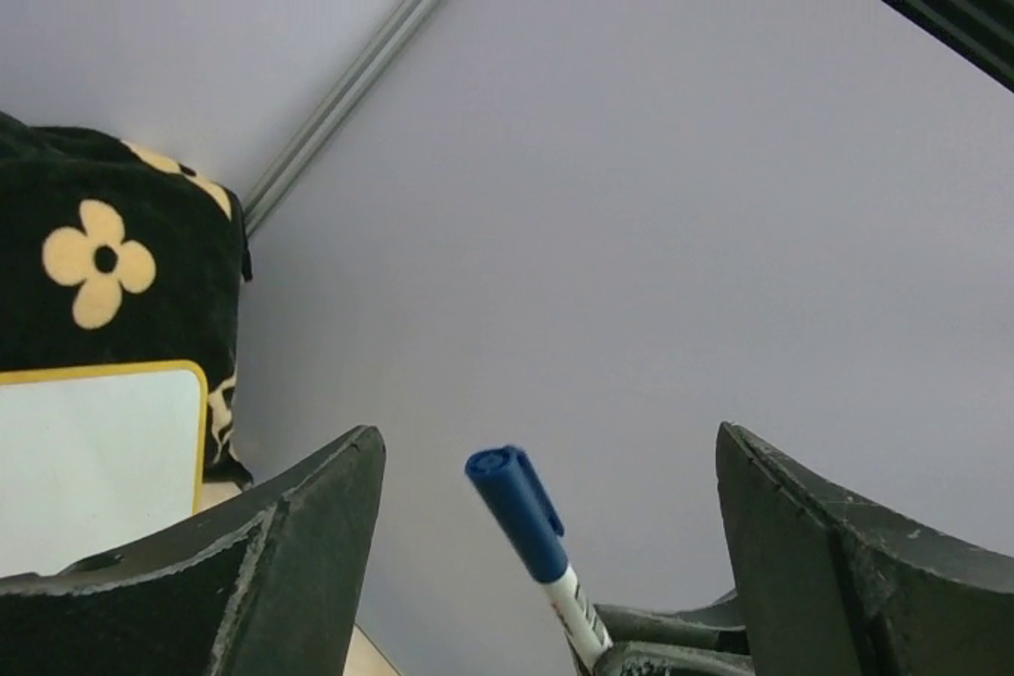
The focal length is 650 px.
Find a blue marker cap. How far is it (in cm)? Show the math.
Location: (500, 469)
Edges: (501, 526), (548, 496)
Apparent size = √((548 − 501)² + (526 − 496)²) = 56 px
True size ≈ 1.3 cm
Distance from the camera = focal length × true size / apparent size = 650 × 1.3 / 56 = 15.1 cm
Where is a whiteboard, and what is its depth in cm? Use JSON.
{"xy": [52, 454], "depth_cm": 36.2}
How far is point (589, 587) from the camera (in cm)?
77.4
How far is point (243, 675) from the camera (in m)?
0.082
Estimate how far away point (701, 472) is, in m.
0.748
